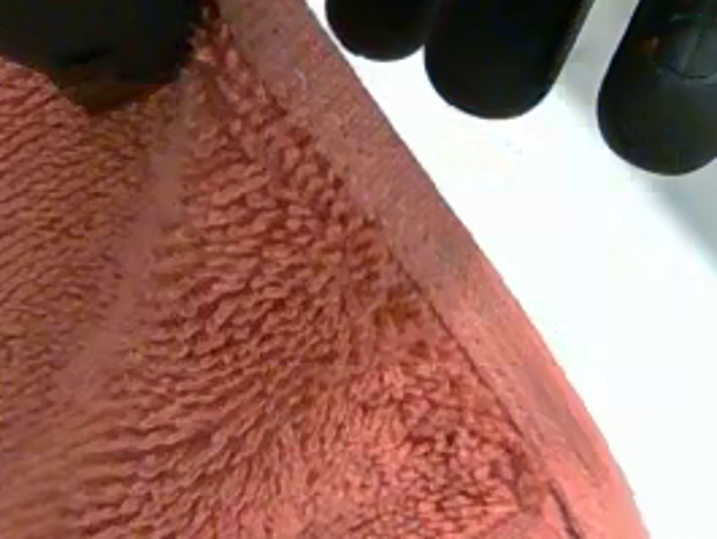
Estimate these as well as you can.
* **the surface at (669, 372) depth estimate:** 535 millimeters
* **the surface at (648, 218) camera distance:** 631 millimeters
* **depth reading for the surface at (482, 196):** 518 millimeters
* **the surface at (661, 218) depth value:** 642 millimeters
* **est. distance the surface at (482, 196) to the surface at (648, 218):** 157 millimeters
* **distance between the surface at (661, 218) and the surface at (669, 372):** 137 millimeters
